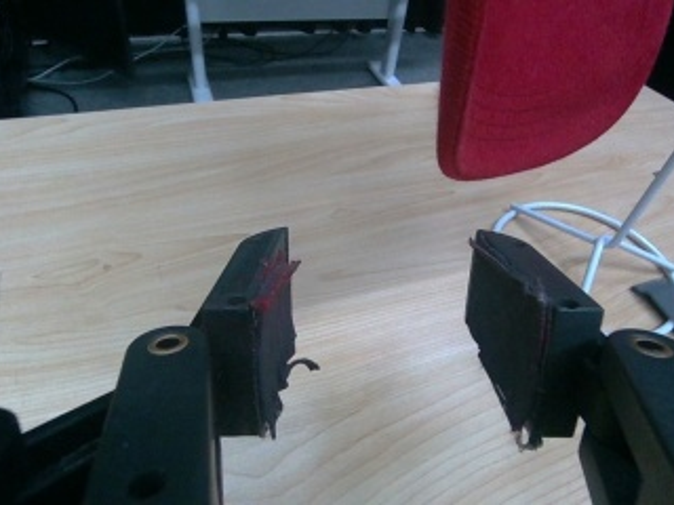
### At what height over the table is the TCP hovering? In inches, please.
5.6 inches

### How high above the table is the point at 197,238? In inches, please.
0.0 inches

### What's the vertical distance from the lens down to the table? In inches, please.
8.9 inches

